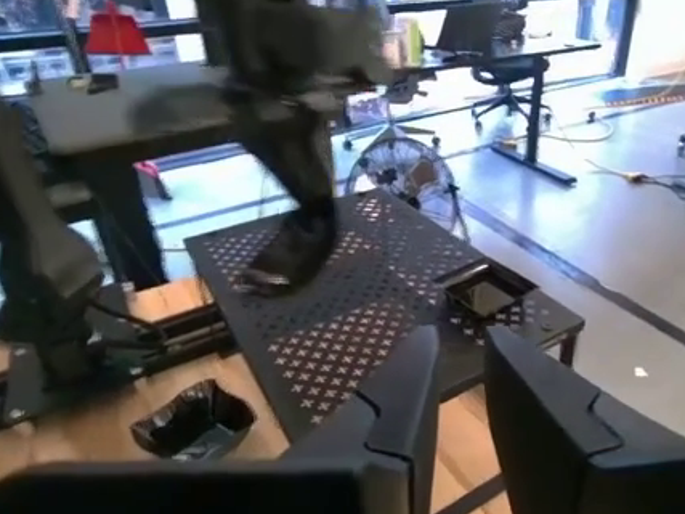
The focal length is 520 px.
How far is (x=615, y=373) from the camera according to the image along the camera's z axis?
165.0 centimetres

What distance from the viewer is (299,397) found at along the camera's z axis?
1.105 ft

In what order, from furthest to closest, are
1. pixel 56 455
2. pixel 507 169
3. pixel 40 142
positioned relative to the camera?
pixel 507 169
pixel 40 142
pixel 56 455

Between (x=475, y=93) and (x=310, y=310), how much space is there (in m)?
3.920

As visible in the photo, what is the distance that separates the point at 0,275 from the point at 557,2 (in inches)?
192.94

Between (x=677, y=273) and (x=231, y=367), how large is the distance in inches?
85.25

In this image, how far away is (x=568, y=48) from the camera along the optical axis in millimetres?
2546

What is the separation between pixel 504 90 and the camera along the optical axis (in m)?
3.858

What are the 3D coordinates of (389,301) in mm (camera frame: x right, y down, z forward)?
(39, 35, 418)

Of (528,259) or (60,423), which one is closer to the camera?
(60,423)

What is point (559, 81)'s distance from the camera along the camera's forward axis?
454.4cm

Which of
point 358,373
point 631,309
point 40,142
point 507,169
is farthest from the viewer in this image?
point 507,169

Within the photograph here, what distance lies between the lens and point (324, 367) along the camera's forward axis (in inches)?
14.20

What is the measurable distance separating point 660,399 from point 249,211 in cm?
212.5

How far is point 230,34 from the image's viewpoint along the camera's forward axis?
0.319 metres

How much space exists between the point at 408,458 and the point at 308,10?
28.2 cm

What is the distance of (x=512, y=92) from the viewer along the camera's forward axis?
12.504 ft

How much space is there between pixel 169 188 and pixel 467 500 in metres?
3.065

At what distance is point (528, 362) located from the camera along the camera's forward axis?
82mm

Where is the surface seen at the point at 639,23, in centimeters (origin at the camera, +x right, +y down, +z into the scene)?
(270.5, -213.9, 440.3)

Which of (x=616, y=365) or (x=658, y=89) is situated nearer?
(x=616, y=365)

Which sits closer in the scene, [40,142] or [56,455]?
[56,455]

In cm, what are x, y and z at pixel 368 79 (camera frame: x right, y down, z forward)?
(1.9, -12.2, 36.0)
